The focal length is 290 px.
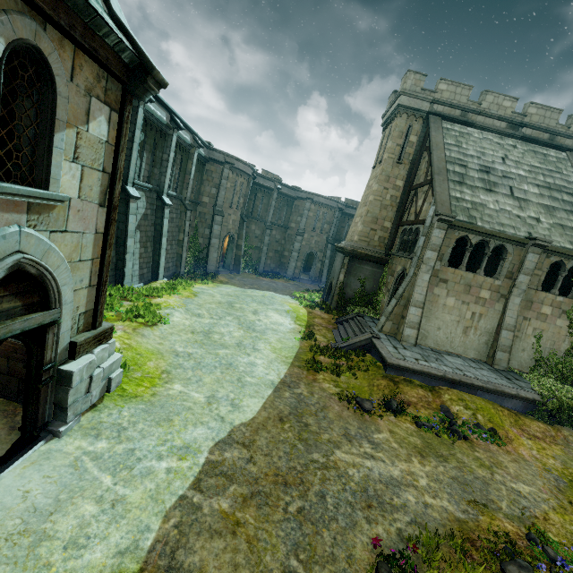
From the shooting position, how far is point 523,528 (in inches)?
263

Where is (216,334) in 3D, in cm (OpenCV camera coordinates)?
(-317, 216, 1293)

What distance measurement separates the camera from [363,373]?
12.3 metres

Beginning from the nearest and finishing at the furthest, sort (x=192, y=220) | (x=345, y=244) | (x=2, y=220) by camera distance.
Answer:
(x=2, y=220)
(x=345, y=244)
(x=192, y=220)

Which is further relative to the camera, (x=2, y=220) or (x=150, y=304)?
(x=150, y=304)

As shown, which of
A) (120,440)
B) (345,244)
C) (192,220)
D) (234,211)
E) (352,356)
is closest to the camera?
(120,440)

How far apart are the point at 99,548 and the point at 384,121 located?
2597 cm

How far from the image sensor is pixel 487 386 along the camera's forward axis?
12016mm

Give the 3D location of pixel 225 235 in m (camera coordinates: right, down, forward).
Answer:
(-5.69, -4.69, 26.56)

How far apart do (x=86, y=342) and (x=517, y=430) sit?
14.5 m

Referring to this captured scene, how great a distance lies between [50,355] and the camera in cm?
552

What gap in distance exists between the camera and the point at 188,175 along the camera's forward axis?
20469 millimetres

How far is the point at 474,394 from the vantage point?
1225 centimetres

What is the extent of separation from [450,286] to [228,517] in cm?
1451

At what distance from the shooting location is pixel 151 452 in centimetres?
616

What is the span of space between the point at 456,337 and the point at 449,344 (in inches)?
18.4

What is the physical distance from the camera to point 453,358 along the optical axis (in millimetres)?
14484

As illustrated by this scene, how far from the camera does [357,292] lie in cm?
2066

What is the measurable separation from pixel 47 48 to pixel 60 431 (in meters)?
6.69

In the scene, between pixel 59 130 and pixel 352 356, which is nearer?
pixel 59 130

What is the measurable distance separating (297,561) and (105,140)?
8422mm

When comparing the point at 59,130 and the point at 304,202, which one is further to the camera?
the point at 304,202

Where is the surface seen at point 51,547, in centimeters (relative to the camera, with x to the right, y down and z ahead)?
(-343, 381, 418)
